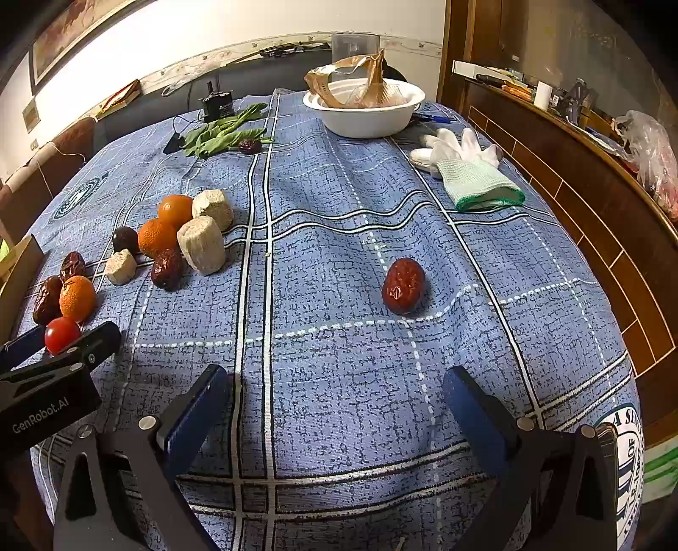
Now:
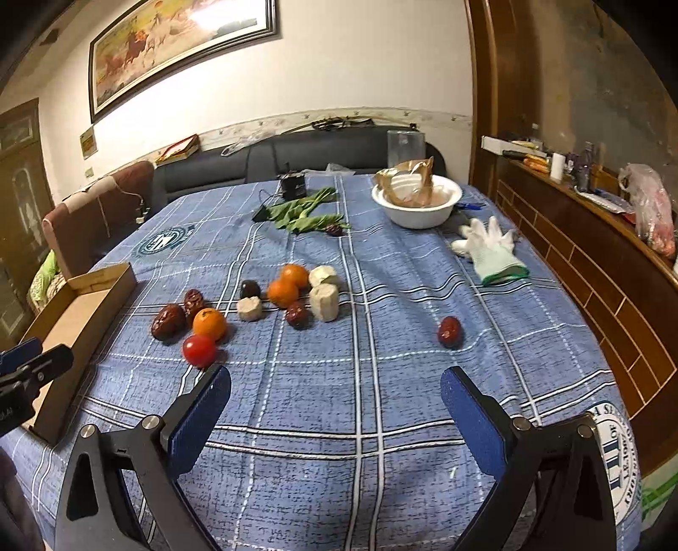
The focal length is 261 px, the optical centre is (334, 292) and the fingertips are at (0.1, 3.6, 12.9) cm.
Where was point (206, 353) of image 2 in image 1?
[64, 341]
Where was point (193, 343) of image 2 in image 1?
[55, 327]
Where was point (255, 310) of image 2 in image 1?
[122, 269]
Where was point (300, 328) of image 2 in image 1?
[170, 288]
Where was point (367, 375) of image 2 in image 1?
[254, 370]
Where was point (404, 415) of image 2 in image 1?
[314, 450]
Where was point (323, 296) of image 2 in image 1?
[191, 236]
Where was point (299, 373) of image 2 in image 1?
[160, 365]
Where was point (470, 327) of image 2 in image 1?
[441, 279]
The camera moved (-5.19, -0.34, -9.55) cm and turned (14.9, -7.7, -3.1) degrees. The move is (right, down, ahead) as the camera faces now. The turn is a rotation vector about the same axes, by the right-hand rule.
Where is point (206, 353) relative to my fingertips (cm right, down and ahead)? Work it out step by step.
In image 1: (64, 341)
Lens distortion: too large to triangulate
Estimated depth ≈ 20.4 cm
Right of the camera ≈ -11.3 cm
Down from the camera ≈ 5.4 cm
From the fingertips = (right, down, depth) − fingertips = (-11.3, 5.4, 20.4) − (0.1, 3.6, 12.9) = (-11.4, 1.8, 7.5) cm
If I closed now, would that point be between the fingertips? no
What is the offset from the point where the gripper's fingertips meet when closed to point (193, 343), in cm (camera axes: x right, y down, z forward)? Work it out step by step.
In image 1: (55, 327)
Lens distortion: too large to triangulate
Estimated depth ≈ 20.3 cm
Right of the camera ≈ -12.4 cm
Down from the camera ≈ 4.5 cm
From the fingertips = (right, down, depth) − fingertips = (-12.4, 4.5, 20.3) − (0.1, 3.6, 12.9) = (-12.5, 0.9, 7.4) cm
If I closed now, would that point be between the fingertips? no
